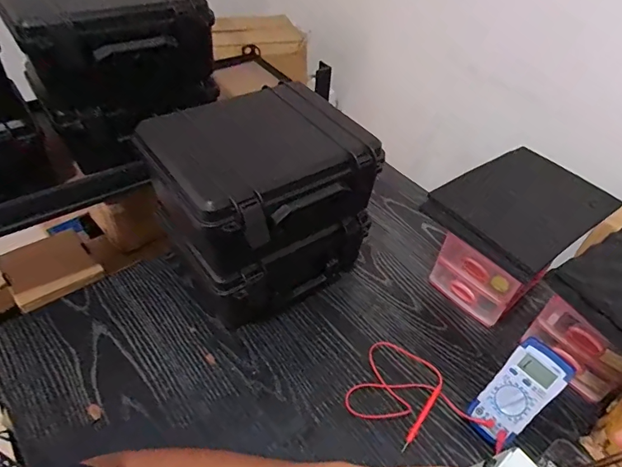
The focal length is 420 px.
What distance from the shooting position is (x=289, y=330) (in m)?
0.630

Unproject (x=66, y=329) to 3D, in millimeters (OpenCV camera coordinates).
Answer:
(-349, 138, 617)

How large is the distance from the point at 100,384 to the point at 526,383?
55.2 cm

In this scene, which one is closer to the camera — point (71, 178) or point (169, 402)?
point (169, 402)

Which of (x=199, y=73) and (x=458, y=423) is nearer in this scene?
(x=458, y=423)

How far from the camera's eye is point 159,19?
655 mm

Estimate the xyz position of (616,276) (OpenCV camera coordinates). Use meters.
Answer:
(0.385, 0.055, 0.504)

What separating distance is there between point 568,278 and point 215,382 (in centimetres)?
48.2

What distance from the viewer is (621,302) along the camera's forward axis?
482 millimetres

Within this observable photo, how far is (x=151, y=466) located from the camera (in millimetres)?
405

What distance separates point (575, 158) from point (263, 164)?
1.084 meters

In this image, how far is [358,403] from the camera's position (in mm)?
554

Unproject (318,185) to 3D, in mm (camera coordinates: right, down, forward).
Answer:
(11, -59, 525)

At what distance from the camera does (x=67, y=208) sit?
0.701m

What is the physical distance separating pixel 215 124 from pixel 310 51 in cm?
97.3

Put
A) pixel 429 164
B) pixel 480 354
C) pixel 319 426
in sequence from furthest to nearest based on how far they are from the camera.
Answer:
pixel 429 164, pixel 480 354, pixel 319 426

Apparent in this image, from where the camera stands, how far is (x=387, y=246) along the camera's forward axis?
77.3 cm

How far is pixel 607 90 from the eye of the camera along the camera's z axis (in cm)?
121.2

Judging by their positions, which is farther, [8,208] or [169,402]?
[8,208]

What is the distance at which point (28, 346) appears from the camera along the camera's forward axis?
599mm

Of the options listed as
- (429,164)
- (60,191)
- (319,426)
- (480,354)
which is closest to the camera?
(319,426)

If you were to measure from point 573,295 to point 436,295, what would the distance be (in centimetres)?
22.9

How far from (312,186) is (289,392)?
284 millimetres
